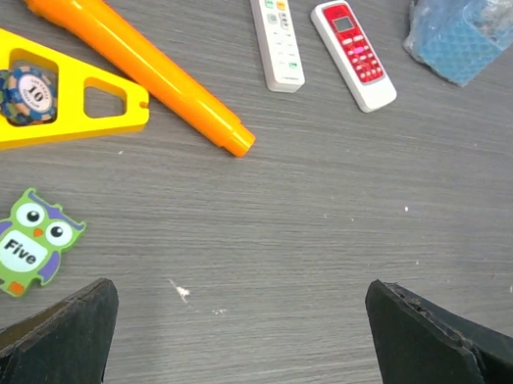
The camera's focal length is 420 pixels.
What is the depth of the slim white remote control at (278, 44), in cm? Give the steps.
Real size: about 4.0 cm
Endpoints: (259, 49), (296, 41)
Size in the image = sqrt((296 - 259)^2 + (49 - 41)^2) = 38 px
Distance from the camera = focal length * real size / size in the image = 420 * 4.0 / 38 = 44.2 cm
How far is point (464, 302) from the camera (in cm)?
49.1
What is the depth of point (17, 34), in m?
0.336
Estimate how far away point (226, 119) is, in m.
0.369
